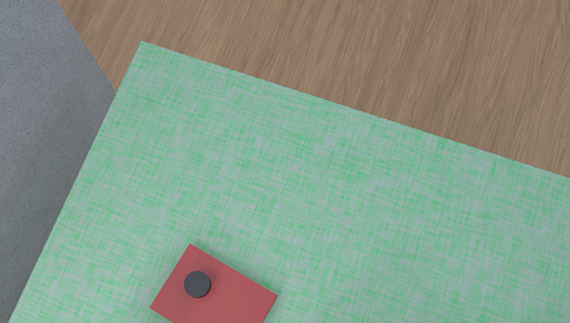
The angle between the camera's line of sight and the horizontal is 72 degrees.
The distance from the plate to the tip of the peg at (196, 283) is 13 millimetres.
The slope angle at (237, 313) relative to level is 0 degrees.
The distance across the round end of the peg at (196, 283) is 30 millimetres.
